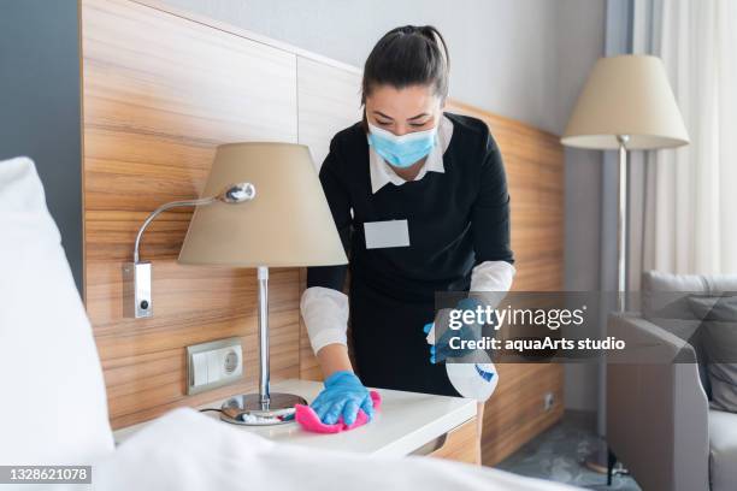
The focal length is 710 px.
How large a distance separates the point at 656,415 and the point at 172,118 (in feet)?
5.24

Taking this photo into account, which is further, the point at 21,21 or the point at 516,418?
the point at 516,418

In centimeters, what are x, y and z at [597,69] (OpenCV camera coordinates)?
(99, -76, 304)

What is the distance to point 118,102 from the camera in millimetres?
1284

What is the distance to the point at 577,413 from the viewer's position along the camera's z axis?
3668 mm

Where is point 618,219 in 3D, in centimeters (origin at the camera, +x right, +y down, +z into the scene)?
(112, -12, 317)

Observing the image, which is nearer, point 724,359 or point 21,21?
point 21,21

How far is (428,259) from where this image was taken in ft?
5.82

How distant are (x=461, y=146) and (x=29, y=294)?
3.82ft

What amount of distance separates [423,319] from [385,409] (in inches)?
16.9

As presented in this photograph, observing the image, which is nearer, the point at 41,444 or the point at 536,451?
the point at 41,444

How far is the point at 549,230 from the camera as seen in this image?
3.39 m

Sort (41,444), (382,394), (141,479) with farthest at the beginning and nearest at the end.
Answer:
(382,394) > (41,444) > (141,479)

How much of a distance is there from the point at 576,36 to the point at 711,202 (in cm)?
111

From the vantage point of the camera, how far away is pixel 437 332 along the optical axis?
1669mm

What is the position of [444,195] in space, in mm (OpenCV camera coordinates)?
(190, -124, 1753)

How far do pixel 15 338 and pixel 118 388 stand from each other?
558 mm

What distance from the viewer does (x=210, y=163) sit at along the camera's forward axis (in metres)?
1.50

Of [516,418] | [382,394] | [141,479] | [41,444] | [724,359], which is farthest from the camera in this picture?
[516,418]

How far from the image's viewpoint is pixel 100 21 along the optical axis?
4.05ft

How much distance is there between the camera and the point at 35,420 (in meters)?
0.76

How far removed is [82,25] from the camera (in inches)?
47.3

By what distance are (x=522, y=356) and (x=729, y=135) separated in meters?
1.42
